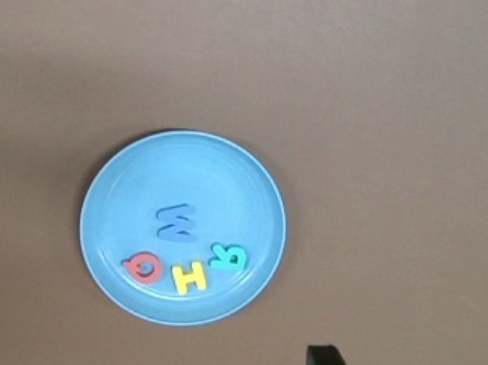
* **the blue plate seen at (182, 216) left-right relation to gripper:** right
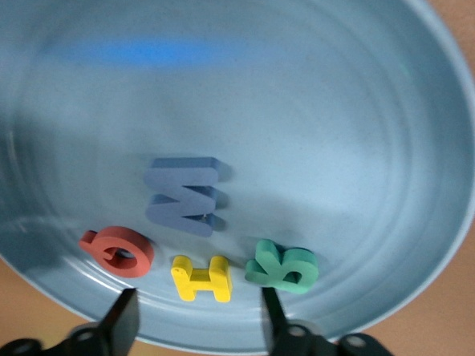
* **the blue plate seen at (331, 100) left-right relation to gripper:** right
